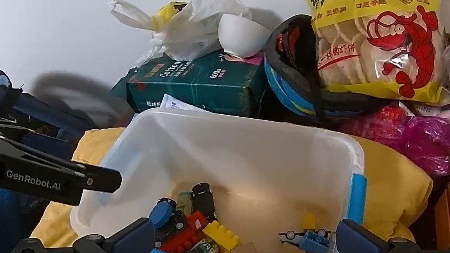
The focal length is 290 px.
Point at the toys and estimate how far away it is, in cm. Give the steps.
Position in the image: (210, 235)
Edges: (206, 225), (237, 246)
Apparent size = √((237 - 206)² + (246 - 225)²) = 37 px
Actual size ≈ 4.9 cm
Depth = focal length × actual size / apparent size = 290 × 4.9 / 37 = 38.4 cm
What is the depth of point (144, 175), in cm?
36.9
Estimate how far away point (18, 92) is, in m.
0.580
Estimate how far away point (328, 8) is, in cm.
42.9
